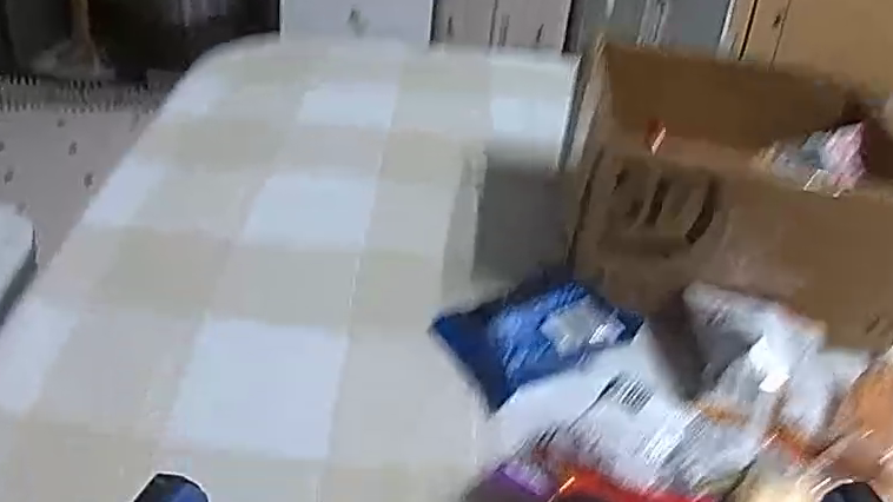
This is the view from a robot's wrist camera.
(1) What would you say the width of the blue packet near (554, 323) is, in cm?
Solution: 4.9 cm
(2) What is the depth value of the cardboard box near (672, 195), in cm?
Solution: 36.4 cm
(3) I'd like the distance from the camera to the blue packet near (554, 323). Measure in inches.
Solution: 14.3 in
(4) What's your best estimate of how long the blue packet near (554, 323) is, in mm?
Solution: 79 mm
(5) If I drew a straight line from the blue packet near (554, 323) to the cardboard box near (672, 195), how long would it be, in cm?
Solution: 8.9 cm
